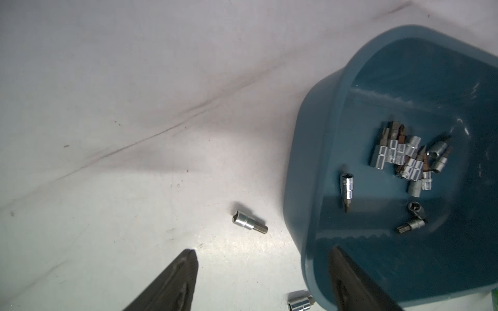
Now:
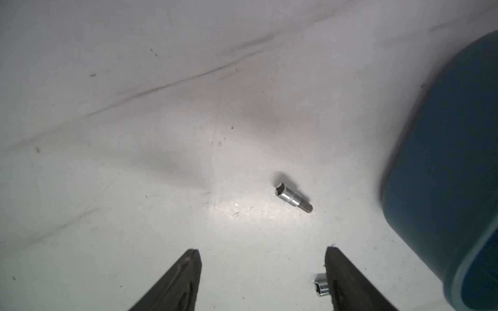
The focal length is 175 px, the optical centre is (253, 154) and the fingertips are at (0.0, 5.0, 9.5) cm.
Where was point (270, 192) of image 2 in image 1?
[229, 221]
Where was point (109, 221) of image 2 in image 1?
[78, 272]
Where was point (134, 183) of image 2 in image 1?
[102, 231]
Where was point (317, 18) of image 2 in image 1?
[242, 85]
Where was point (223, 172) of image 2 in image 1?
[184, 209]
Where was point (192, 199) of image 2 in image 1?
[158, 237]
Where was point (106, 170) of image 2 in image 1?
[76, 223]
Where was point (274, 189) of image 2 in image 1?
[231, 217]
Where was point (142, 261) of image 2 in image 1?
[112, 309]
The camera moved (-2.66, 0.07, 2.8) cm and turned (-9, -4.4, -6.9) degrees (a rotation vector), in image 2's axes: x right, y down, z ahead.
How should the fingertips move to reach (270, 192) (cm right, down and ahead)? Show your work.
In image 1: (229, 221)
Lens distortion: small
Corrected for the turn = (229, 221) rotated by (9, 4.4, 6.9) degrees = (237, 188)
Shift in x = 237 - 270 = -33 px
Pixels from centre = 237 - 253 = -16 px
Depth = (focal length * move right - pixels from centre * move ahead) / shift = (175 * (-2.66) - (-16) * 2.8) / (-33) = (-465.5 - (-44.8)) / (-33) = -420.7 / (-33) = 12.7 cm
Right of the camera: about 1.3 cm
Down from the camera: about 2.6 cm
From the fingertips = (right, down, depth) - fingertips = (1.3, 2.6, 12.7) - (0.0, 5.0, 9.5) = (1.3, -2.4, 3.2) cm
Would closing now pinch that exact spot? no
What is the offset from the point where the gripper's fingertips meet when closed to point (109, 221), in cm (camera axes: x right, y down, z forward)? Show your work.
In image 1: (78, 272)
Lens distortion: small, but non-square pixels can throw off triangulation
Depth: about 11.8 cm
Right of the camera: about -9.8 cm
Down from the camera: about 4.2 cm
From the fingertips = (right, down, depth) - fingertips = (-9.8, 4.2, 11.8) - (0.0, 5.0, 9.5) = (-9.8, -0.8, 2.3) cm
Would closing now pinch that exact spot? no
